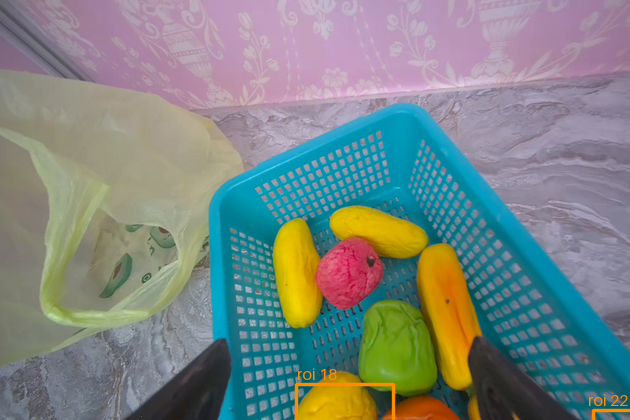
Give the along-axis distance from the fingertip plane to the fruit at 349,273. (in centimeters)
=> It's 13.1 centimeters.
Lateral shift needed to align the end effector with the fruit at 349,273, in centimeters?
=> 0.5 centimeters to the right to line up with the fruit at 349,273.
